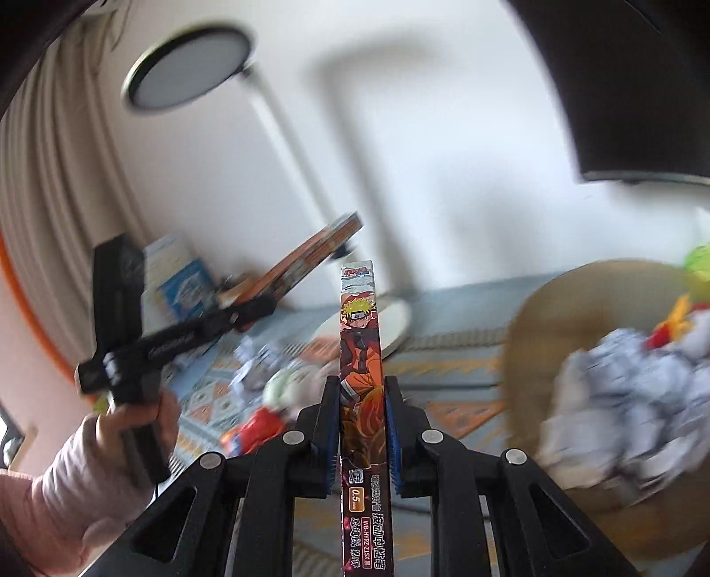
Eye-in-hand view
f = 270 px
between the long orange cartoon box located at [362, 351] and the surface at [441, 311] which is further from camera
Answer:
The surface at [441, 311].
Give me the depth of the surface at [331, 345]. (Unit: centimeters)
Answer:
~36.3 centimeters.
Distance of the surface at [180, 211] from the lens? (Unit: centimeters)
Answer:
~55.7 centimeters.
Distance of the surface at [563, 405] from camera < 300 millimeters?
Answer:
Yes.
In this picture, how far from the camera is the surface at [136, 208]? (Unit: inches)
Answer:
~24.7 inches.
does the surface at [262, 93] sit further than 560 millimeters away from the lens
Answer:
No.
